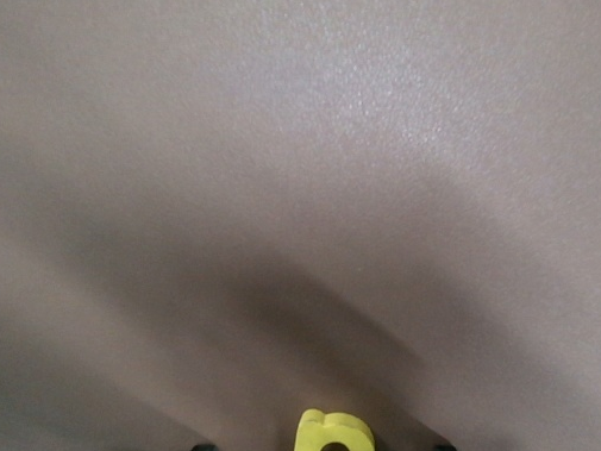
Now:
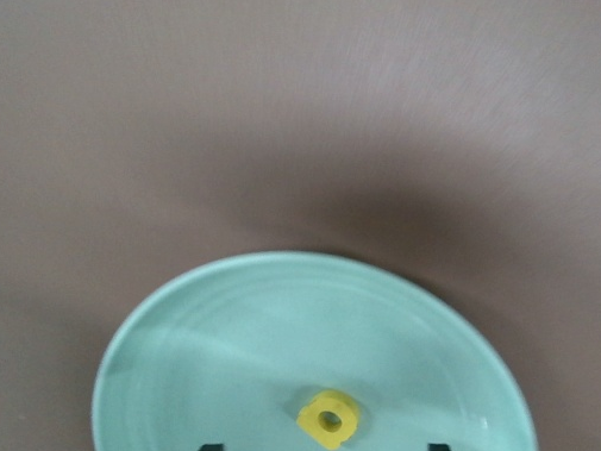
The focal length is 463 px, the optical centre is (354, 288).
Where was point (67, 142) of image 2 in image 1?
out of view
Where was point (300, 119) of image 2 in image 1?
out of view
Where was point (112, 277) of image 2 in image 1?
out of view
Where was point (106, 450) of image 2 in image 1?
out of view
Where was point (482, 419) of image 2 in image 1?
out of view
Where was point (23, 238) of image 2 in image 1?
out of view
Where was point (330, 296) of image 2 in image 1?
out of view
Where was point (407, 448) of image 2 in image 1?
out of view
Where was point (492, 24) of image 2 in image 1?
out of view
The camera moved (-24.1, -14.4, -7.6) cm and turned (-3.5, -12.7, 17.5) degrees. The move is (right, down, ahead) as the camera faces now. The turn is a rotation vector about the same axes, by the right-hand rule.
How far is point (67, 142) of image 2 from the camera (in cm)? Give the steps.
Match in image 1: out of view, so can't triangulate
Depth by eye ≈ 19.0 cm
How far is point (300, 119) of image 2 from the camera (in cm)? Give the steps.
Match in image 1: out of view, so can't triangulate
Depth by eye ≈ 17.6 cm
